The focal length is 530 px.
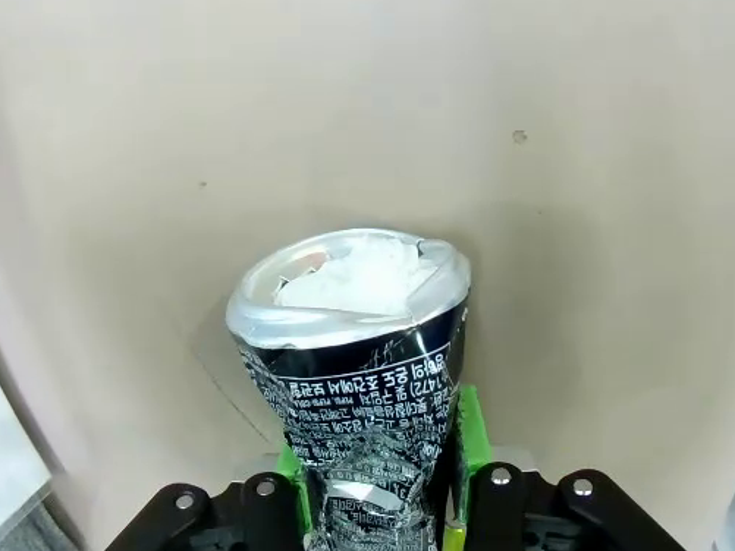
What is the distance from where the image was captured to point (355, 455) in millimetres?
109

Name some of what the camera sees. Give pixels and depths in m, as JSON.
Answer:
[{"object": "black-and-silver crushed can", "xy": [355, 409], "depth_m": 0.104}]

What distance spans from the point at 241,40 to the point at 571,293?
11.5cm

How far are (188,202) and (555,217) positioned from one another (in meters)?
0.10

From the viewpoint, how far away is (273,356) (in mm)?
104

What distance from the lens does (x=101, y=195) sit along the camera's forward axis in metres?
0.15

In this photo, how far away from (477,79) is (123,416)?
0.549 ft

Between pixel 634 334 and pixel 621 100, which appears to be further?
pixel 634 334

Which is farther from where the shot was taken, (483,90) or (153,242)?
(153,242)

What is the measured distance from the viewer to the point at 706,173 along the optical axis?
5.02 inches

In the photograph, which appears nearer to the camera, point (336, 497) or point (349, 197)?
point (336, 497)

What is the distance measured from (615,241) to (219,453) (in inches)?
6.00

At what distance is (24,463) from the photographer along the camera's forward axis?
0.18 meters

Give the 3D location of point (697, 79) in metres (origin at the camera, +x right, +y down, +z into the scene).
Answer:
(0.089, -0.053, 0.118)

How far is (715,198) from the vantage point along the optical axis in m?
0.13

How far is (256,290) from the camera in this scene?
0.12 m

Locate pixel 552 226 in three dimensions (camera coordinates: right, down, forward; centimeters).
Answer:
(5.0, -1.3, 13.9)

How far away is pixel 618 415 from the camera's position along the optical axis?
161 millimetres
